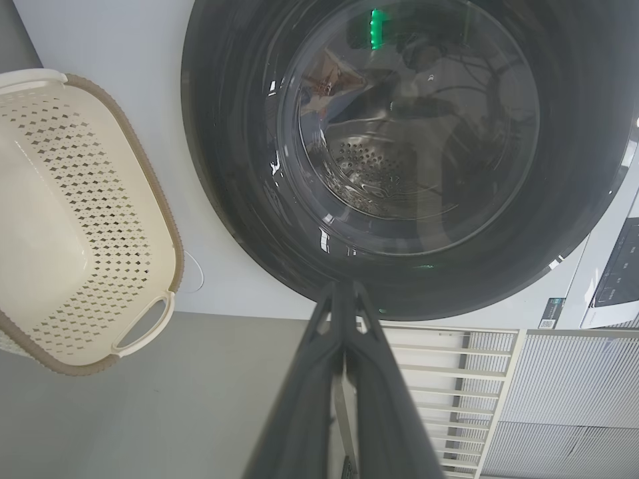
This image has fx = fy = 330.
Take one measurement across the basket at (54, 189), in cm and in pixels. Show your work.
True size ≈ 26.9 cm
Edge pixels: (54, 71), (54, 370)
Apparent size = 370 − 71 = 299 px
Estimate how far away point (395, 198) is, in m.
0.408
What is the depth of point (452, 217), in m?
0.396
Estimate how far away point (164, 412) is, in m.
0.572
